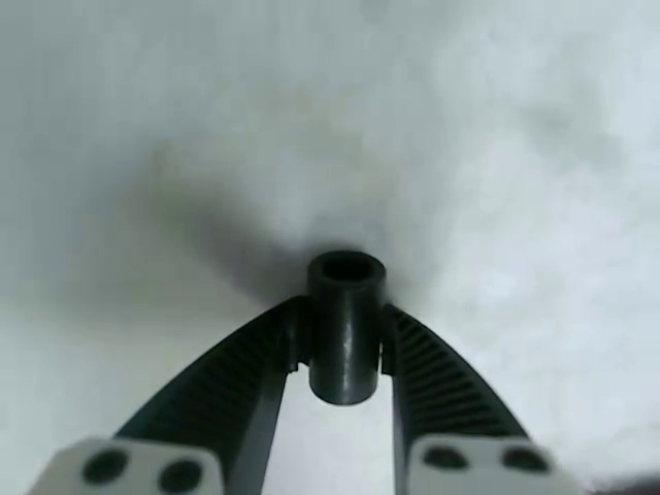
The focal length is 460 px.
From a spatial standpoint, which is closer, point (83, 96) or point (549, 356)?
point (83, 96)

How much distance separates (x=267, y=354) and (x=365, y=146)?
55mm

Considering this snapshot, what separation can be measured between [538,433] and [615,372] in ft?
0.11

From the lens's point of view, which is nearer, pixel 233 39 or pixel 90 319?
pixel 233 39

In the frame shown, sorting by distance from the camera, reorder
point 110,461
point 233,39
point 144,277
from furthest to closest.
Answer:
point 144,277, point 233,39, point 110,461

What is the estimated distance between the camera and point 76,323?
0.479 ft

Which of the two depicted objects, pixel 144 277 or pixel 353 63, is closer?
pixel 353 63

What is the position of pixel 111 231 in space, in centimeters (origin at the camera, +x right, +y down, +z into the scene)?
(-6.3, -0.5, 12.9)

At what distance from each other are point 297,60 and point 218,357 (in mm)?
69

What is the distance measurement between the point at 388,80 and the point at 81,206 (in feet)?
0.28

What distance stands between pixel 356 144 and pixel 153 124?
50 millimetres

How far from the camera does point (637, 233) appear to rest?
12.1 cm

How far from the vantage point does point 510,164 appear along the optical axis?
0.376ft

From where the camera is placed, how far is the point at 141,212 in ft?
0.41

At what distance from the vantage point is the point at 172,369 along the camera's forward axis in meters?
0.15

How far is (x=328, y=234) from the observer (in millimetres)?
128

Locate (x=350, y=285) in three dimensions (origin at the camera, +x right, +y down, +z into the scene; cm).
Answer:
(0.3, 0.9, 11.5)

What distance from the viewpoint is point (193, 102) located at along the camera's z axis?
11.0 centimetres

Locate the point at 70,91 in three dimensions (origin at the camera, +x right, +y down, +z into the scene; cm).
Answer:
(-6.3, -3.7, 11.0)

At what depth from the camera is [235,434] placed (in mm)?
85

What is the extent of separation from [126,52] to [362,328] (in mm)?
85

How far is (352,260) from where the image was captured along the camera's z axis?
0.13 m

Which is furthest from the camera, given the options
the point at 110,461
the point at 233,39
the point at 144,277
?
the point at 144,277
